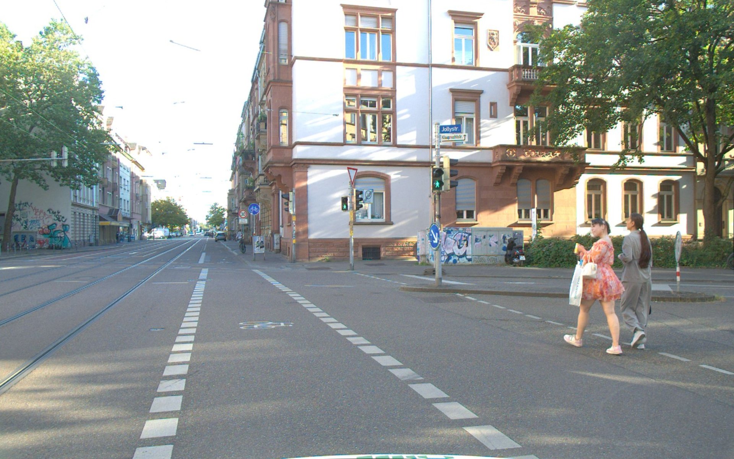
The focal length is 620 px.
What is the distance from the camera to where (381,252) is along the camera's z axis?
31603mm

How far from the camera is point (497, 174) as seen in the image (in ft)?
107

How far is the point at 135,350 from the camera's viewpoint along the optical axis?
801cm

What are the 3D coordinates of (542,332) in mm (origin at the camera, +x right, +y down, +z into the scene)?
(2595, 1559, 9466)

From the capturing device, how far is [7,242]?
5382 cm

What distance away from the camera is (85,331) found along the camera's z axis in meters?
9.82

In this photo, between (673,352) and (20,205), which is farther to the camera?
(20,205)

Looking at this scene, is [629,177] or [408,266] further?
[629,177]

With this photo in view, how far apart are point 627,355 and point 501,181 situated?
2604 centimetres

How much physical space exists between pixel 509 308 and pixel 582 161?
23428mm

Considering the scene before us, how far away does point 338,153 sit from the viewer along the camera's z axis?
3115 cm

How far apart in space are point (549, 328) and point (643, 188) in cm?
2902

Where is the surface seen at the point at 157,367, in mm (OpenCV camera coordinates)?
(-2420, 1518, 6940)

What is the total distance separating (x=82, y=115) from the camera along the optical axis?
2108 inches

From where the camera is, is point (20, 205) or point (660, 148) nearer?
point (660, 148)

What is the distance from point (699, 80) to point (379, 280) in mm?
12749

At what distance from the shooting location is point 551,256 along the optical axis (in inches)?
1027

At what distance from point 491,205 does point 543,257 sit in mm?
7309

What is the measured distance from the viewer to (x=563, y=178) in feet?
112

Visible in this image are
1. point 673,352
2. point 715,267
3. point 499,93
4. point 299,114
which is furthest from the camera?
point 499,93

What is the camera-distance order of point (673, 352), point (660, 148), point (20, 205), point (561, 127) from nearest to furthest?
1. point (673, 352)
2. point (561, 127)
3. point (660, 148)
4. point (20, 205)

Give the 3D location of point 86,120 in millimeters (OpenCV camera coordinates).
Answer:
(-24688, -8641, 53197)

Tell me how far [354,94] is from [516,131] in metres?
9.15
